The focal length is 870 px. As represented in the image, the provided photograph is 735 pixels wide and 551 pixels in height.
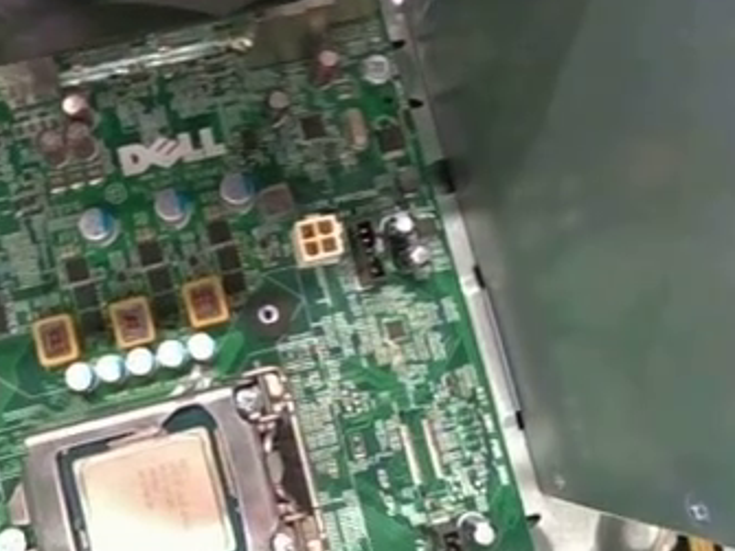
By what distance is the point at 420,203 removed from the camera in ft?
0.748

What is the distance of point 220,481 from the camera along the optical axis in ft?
0.664

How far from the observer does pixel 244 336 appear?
215 millimetres

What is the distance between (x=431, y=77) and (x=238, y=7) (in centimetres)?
7.8

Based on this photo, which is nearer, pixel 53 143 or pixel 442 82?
pixel 53 143

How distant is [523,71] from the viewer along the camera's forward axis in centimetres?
18.4

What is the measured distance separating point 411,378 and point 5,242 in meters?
0.107

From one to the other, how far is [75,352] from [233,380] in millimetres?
38

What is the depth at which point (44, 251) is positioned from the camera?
20.8 centimetres

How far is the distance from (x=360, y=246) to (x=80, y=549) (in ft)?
0.325

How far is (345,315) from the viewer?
22.0 centimetres

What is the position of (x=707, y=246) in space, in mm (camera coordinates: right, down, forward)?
(51, -4, 138)

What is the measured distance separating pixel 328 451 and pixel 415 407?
25 millimetres

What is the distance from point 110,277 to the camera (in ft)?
0.690

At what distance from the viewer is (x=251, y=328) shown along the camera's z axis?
0.215m

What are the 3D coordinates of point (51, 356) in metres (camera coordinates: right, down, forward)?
(-0.074, 0.019, 0.197)

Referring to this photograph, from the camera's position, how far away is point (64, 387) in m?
0.205

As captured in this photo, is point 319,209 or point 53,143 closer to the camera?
point 53,143

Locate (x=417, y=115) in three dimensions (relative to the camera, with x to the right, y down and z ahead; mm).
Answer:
(13, -44, 241)

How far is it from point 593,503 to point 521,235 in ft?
0.207
